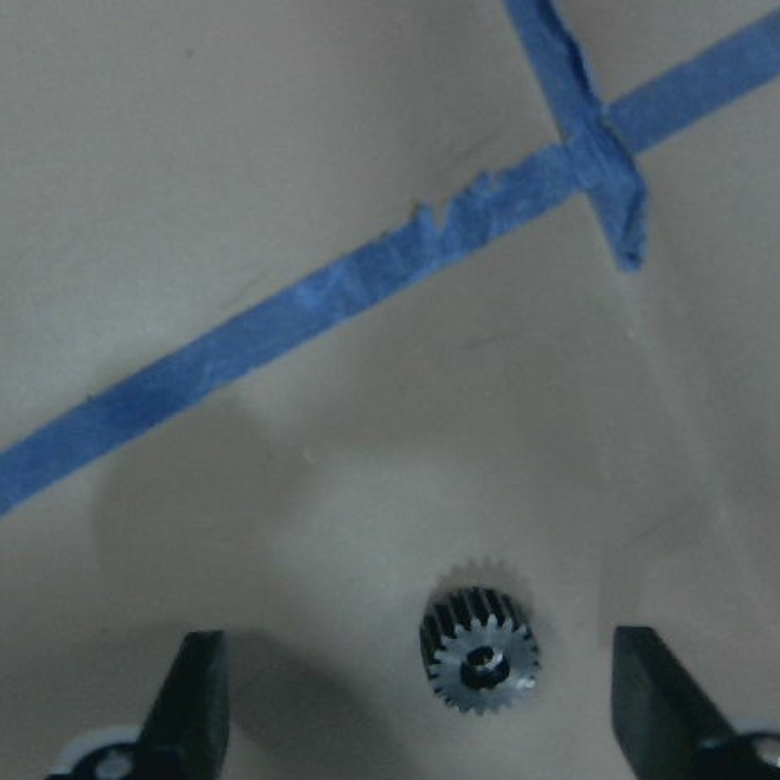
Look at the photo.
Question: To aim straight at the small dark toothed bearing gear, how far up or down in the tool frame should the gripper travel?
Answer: Up by 0.7 cm

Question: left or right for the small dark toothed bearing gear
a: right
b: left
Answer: a

